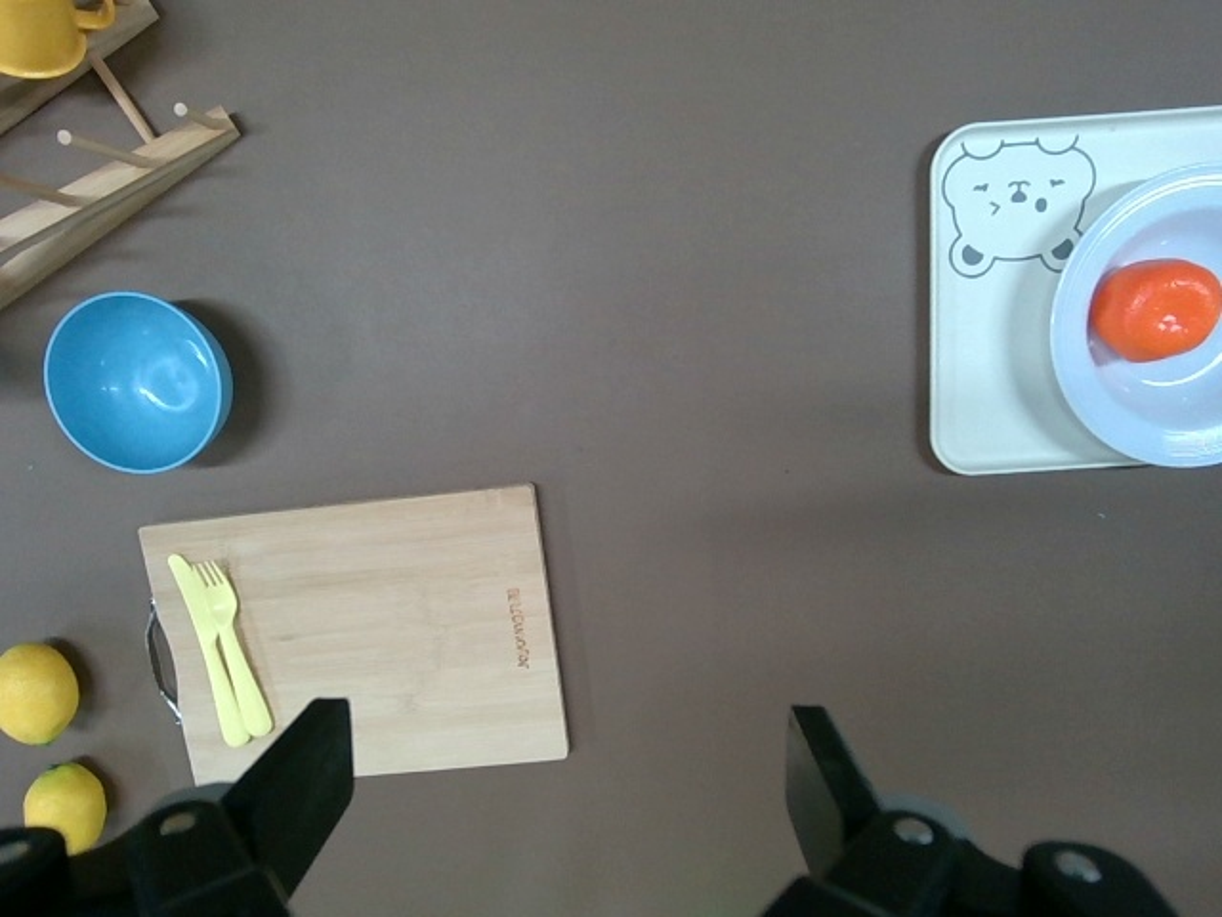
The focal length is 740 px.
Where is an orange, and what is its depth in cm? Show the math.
Pixel: (1156, 310)
Edges: (1151, 260), (1161, 357)
Size in the image = sqrt((1161 - 1151)^2 + (357 - 260)^2) = 98 px
Real size: about 7.1 cm
Depth = focal length * real size / size in the image = 740 * 7.1 / 98 = 53.6 cm
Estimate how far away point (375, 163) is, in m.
0.57
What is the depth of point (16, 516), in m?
0.62
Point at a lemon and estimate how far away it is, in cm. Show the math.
Pixel: (41, 696)
Edges: (40, 644), (40, 744)
Size in the image = 744 - 644 = 100 px
Real size: about 8.1 cm
Depth = focal length * real size / size in the image = 740 * 8.1 / 100 = 59.9 cm
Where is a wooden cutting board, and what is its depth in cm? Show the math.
Pixel: (405, 610)
Edges: (172, 660), (549, 621)
Size in the image = sqrt((549 - 172)^2 + (660 - 621)^2) = 379 px
Real size: about 32.4 cm
Depth = focal length * real size / size in the image = 740 * 32.4 / 379 = 63.3 cm
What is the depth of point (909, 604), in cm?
61.7
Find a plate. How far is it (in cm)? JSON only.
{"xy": [1156, 409], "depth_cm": 58.7}
